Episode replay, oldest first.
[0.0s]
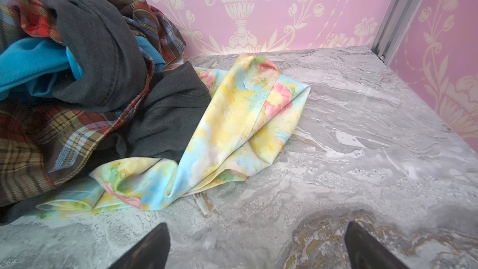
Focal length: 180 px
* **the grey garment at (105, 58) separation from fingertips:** 183 millimetres
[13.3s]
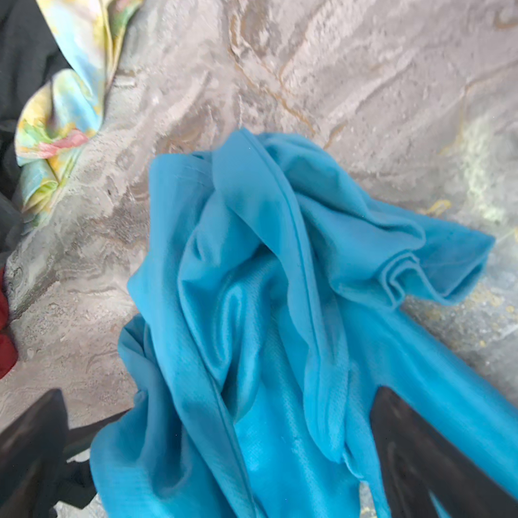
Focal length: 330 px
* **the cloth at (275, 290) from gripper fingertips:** 73 millimetres
